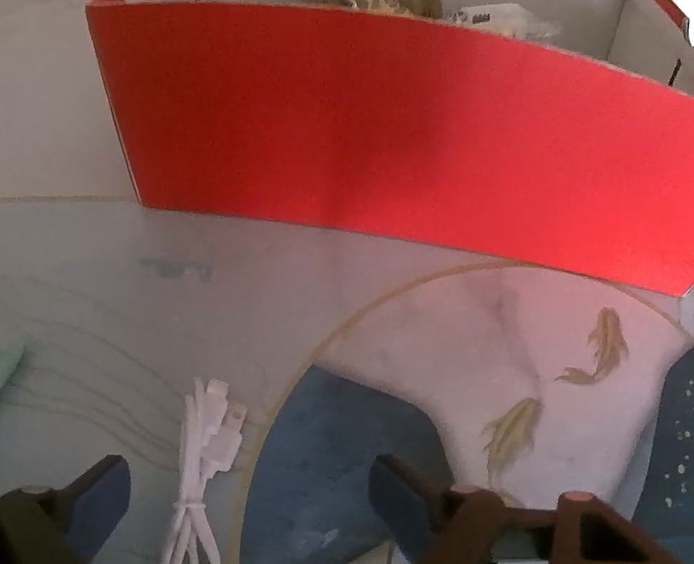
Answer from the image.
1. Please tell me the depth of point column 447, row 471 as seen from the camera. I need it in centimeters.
Point column 447, row 471 has a depth from the camera of 17.4 cm.
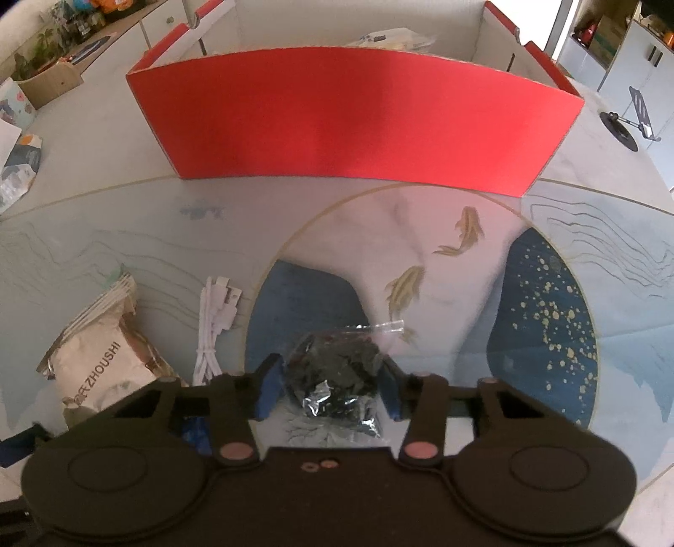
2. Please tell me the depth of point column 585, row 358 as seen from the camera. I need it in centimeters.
Point column 585, row 358 has a depth from the camera of 16.4 cm.
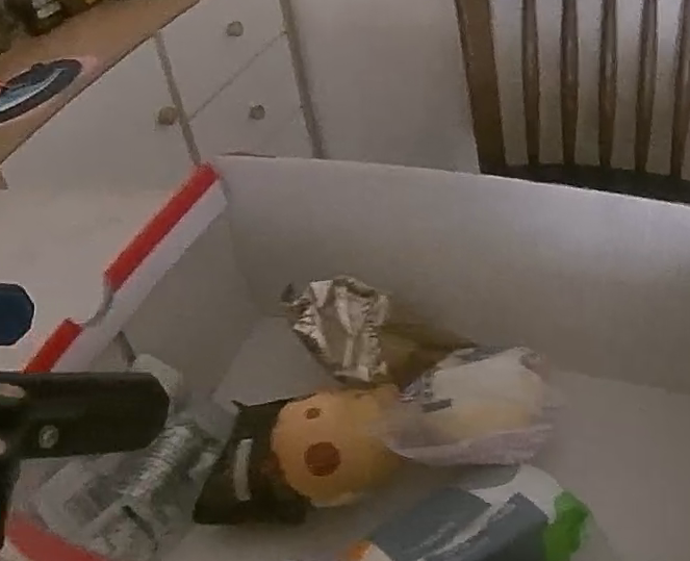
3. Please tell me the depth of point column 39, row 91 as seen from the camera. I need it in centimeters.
Point column 39, row 91 has a depth from the camera of 78.7 cm.
